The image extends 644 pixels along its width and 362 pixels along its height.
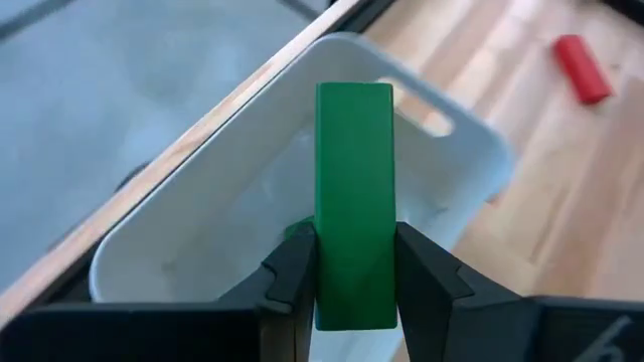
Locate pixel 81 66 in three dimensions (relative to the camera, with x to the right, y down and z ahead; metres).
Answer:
(-0.866, -0.418, 1.149)

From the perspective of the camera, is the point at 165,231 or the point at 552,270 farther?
the point at 552,270

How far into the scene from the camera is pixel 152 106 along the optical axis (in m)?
1.135

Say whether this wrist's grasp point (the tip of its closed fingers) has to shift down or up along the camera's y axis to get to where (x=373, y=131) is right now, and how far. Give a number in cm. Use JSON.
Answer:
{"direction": "up", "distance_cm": 3.4}

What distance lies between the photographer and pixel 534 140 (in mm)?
294

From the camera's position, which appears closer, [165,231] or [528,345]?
[528,345]

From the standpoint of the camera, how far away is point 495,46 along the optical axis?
0.330 metres

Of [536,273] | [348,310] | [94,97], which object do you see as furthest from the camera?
[94,97]

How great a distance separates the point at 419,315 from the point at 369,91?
62mm

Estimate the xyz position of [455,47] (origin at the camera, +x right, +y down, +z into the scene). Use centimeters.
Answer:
(13.0, -13.5, 32.0)

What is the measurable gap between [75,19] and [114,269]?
1511 millimetres

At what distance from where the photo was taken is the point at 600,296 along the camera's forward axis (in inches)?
9.78

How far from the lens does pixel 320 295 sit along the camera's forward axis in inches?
3.48

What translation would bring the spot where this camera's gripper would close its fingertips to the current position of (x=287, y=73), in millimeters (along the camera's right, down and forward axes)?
(-31, -81, 73)

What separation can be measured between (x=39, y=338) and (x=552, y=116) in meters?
0.378

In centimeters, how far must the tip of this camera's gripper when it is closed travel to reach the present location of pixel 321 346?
12.6

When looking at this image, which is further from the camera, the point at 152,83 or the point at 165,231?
the point at 152,83

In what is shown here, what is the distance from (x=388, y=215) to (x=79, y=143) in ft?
4.166

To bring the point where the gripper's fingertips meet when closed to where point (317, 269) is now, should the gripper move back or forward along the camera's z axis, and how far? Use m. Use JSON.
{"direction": "back", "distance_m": 0.021}

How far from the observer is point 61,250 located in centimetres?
19.7

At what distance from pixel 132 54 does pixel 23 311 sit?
1.275 m

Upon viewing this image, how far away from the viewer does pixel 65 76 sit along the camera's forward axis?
1.127m

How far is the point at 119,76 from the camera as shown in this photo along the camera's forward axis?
45.55 inches

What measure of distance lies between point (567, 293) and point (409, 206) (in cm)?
13.8

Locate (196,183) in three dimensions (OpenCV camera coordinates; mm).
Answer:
(-68, 0, 174)

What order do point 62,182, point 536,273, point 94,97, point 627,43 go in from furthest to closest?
point 94,97 > point 62,182 > point 627,43 > point 536,273

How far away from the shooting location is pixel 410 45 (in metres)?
0.311
